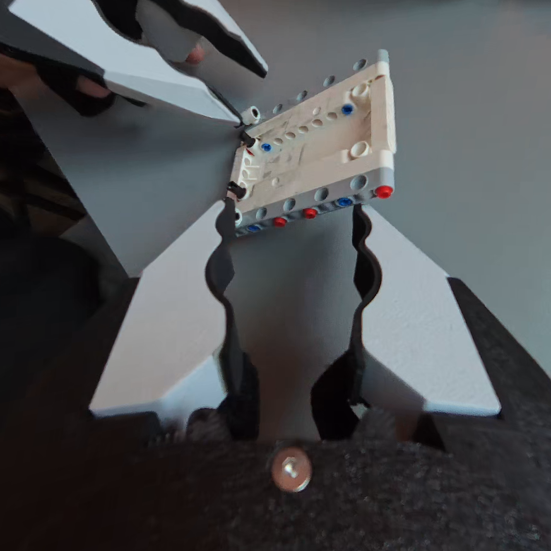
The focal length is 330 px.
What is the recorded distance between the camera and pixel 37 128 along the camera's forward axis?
24.8cm

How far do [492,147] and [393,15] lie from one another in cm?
10.2

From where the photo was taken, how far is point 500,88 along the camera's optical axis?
5.92 inches

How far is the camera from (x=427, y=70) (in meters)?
0.164

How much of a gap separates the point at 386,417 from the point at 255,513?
0.086 feet

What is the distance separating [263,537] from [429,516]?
0.073ft

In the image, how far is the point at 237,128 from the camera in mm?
194

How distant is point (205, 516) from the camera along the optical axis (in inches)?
1.96

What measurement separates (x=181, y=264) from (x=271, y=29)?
0.189 meters

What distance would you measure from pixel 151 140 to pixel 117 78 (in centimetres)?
6.7

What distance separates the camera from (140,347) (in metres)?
0.077

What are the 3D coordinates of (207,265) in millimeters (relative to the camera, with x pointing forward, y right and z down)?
(97, -19, -4)

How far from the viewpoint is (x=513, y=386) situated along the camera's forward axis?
6.4 cm

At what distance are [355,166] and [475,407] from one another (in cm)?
8.9

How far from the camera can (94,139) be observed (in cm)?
22.9

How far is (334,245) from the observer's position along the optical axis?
164mm

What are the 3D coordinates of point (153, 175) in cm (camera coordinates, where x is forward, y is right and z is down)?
(20.7, -7.5, -6.4)

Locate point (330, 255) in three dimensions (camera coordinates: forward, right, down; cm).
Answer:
(16.4, 2.8, -1.1)
